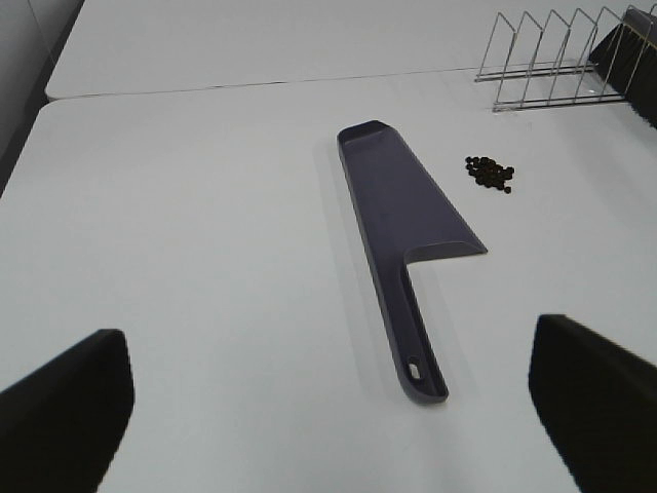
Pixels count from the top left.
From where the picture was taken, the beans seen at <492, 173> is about 543 mm away.
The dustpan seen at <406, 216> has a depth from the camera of 495 mm.
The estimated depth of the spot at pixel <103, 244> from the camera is 476 mm.
